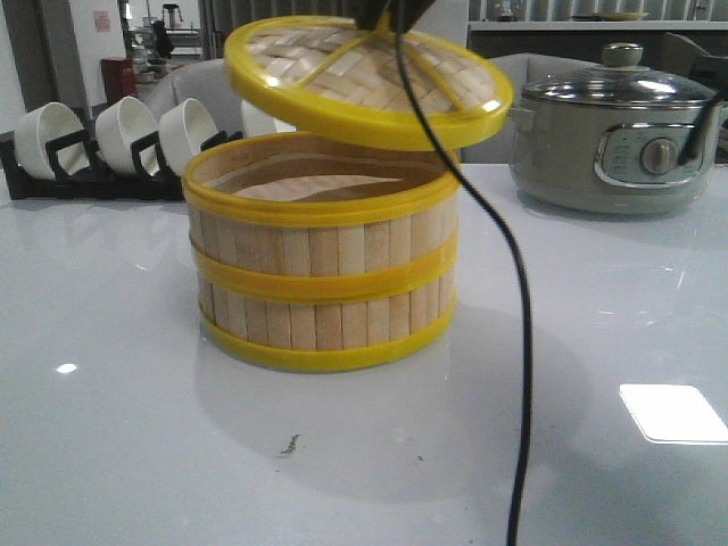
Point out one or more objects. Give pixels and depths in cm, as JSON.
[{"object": "black bowl rack", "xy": [75, 168], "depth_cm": 84.9}, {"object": "glass pot lid with knob", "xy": [621, 77], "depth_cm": 70.1}]
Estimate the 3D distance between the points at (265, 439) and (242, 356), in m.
0.087
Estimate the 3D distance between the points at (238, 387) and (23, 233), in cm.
44.1
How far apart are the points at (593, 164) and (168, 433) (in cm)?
54.6
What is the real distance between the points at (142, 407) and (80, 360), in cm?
8.8
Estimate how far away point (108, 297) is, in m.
0.518
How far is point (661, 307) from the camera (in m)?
0.493
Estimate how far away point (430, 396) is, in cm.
38.2
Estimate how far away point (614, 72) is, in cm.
70.2
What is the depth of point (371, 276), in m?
0.376
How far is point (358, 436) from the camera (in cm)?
34.6
